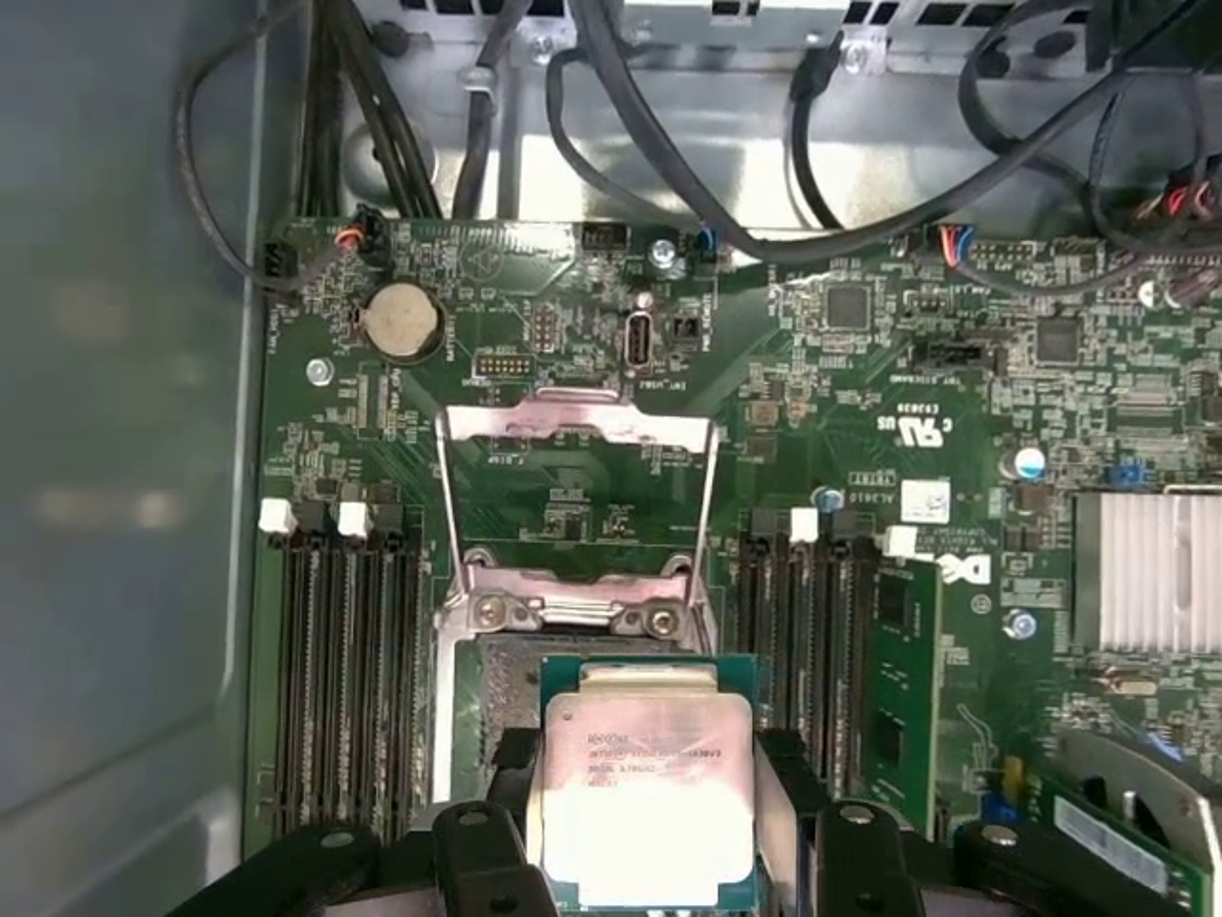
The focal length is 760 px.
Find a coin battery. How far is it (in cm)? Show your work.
Position in the image: (401, 319)
Edges: (373, 292), (433, 352)
Size in pixels = √((433 - 373)² + (352 - 292)²) = 85 px
Real size ≈ 2.3 cm
Depth = focal length × real size / size in pixels = 760 × 2.3 / 85 = 20.6 cm
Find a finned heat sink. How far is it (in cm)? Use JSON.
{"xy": [1144, 572], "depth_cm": 19.2}
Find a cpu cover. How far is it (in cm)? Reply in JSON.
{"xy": [575, 407], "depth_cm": 20.7}
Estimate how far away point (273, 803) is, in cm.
20.5
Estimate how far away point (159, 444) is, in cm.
17.0
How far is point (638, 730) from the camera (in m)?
0.16
